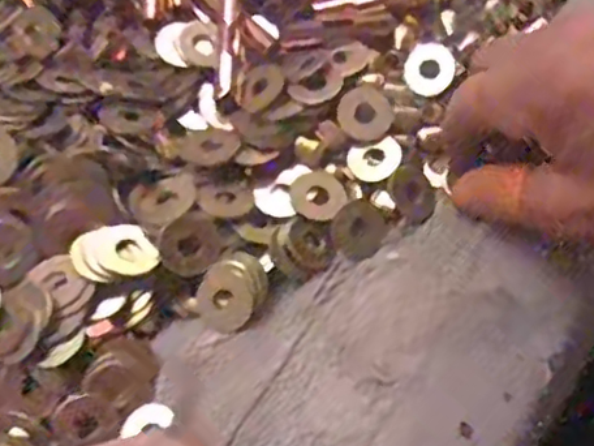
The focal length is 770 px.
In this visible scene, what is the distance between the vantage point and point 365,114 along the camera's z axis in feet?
1.00

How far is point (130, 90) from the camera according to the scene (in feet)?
1.03

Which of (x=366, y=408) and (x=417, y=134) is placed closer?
(x=366, y=408)

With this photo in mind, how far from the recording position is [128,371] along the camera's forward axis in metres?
0.27

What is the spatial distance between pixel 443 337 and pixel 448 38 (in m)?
0.13

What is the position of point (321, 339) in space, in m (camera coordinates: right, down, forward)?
(0.009, 0.042, 0.276)

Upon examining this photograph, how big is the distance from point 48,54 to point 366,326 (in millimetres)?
160

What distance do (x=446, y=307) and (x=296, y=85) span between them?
0.340 feet

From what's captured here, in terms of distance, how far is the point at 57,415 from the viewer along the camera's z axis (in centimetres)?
26.4

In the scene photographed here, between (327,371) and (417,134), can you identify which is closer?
(327,371)

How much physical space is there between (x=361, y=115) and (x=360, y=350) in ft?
0.31

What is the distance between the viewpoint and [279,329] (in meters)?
0.28

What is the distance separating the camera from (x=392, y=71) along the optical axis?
320 mm

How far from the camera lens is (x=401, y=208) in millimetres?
294

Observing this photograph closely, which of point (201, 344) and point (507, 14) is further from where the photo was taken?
point (507, 14)

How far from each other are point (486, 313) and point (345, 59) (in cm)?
11.8

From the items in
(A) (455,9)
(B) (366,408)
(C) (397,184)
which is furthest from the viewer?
(A) (455,9)

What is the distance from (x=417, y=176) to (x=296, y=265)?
0.195 feet

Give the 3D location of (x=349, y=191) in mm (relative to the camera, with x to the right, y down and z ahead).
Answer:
(21, -12, 297)

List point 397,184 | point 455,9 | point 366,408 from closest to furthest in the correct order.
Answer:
point 366,408, point 397,184, point 455,9

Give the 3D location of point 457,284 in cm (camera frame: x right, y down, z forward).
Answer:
(5.9, 2.3, 27.9)

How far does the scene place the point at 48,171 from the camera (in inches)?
11.18

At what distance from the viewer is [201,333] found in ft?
0.92
